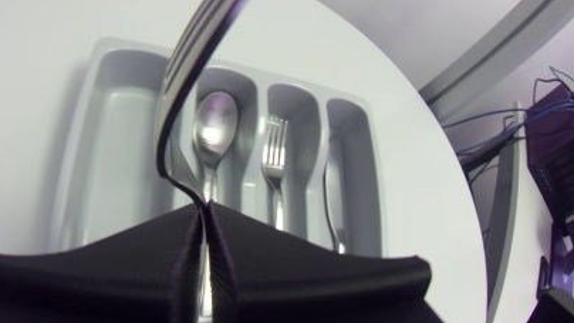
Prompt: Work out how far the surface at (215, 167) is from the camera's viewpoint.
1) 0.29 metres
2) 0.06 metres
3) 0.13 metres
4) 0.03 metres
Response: 1)

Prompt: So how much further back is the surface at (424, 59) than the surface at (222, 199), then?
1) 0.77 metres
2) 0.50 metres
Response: 2)

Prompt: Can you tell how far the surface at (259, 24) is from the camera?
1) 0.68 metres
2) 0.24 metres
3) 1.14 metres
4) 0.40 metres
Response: 4)

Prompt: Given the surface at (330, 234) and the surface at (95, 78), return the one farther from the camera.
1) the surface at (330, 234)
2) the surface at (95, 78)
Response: 1)

